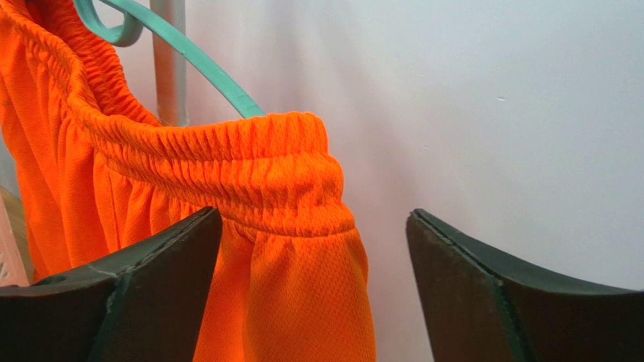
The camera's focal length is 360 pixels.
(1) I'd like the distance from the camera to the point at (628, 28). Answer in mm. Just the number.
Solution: 175
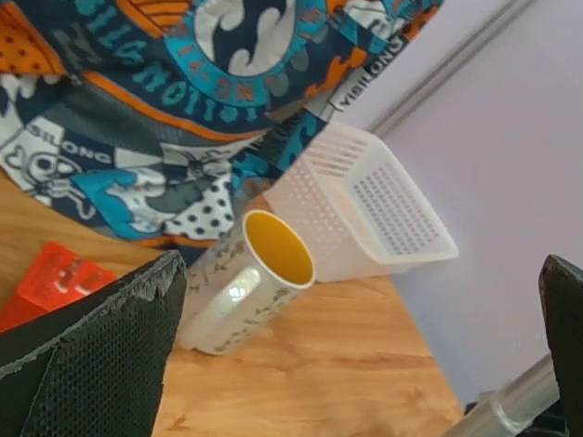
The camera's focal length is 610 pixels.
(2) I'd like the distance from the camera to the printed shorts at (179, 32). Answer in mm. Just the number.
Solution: 562
